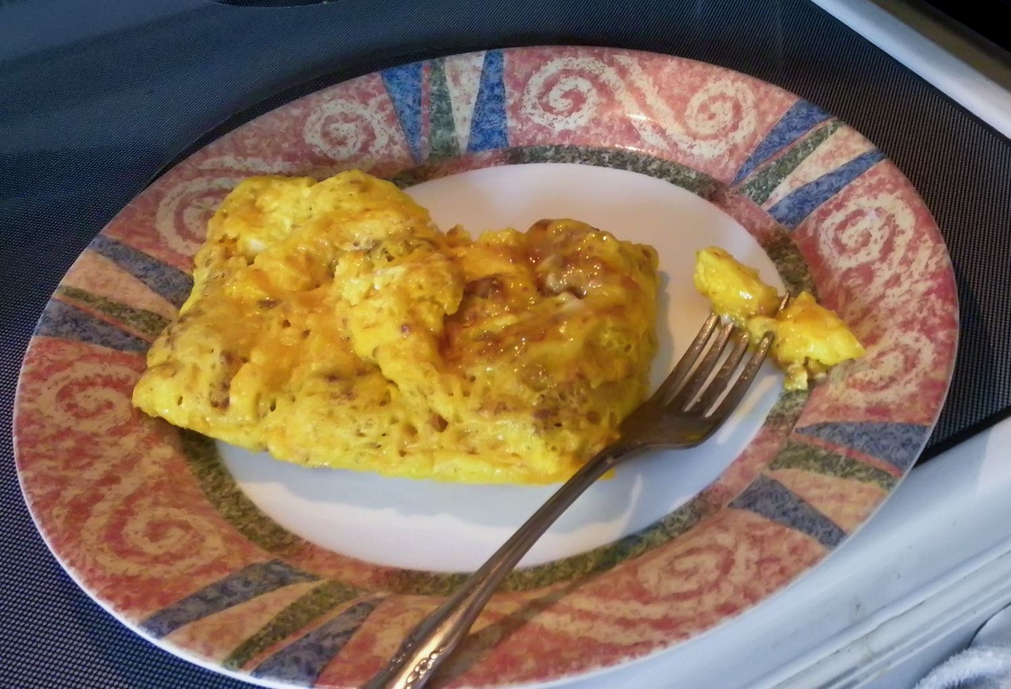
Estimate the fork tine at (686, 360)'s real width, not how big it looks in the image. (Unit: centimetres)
0.4 centimetres
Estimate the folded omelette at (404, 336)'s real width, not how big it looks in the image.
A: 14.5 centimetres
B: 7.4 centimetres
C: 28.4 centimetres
B
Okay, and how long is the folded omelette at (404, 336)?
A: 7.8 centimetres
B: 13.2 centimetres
B
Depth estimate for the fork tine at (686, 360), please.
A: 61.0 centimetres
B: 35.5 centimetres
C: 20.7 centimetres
B
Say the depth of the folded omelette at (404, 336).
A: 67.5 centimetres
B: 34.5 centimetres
B
